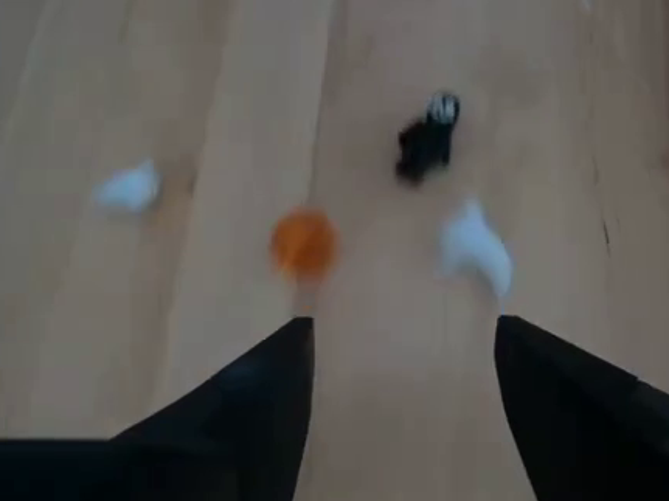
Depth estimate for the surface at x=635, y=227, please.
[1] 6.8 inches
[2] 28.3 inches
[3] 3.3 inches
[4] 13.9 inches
[1]
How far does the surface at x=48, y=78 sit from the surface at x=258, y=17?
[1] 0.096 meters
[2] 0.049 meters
[1]
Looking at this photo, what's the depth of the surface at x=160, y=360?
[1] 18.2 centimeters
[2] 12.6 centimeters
[1]
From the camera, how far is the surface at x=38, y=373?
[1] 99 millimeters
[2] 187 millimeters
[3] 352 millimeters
[2]
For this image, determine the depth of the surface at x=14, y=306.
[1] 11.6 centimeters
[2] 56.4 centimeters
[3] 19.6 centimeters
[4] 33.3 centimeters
[3]
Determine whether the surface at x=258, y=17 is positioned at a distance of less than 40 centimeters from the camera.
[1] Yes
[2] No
[1]
